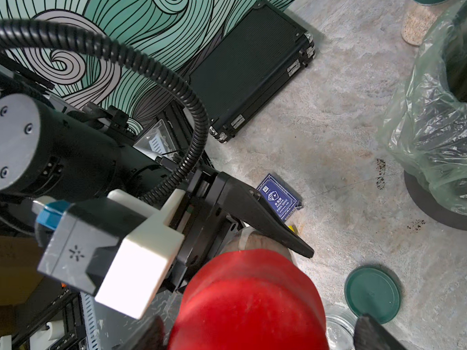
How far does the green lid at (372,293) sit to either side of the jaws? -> right 18.8 centimetres
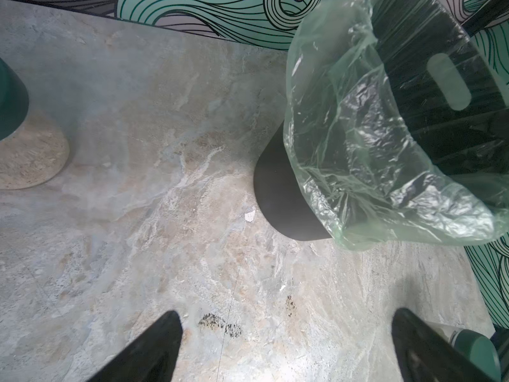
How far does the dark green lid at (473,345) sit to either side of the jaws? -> right 28.0 centimetres
